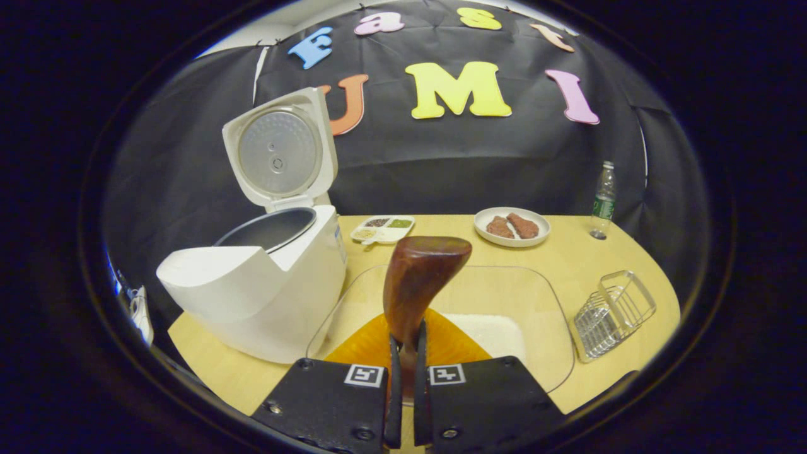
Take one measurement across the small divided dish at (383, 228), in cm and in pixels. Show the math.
Real size: about 17.0 cm
Opposite edges: (350, 234), (413, 226)
Size in pixels = sqrt((413 - 350)^2 + (234 - 226)^2) = 64 px
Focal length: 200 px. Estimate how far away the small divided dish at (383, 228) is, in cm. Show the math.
Distance = focal length * real size / size in pixels = 200 * 17.0 / 64 = 53.1 cm
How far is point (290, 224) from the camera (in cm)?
31.8
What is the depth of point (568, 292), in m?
0.25
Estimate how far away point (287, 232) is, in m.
0.32
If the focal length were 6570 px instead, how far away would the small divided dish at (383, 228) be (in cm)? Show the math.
Distance = focal length * real size / size in pixels = 6570 * 17.0 / 64 = 1745.2 cm
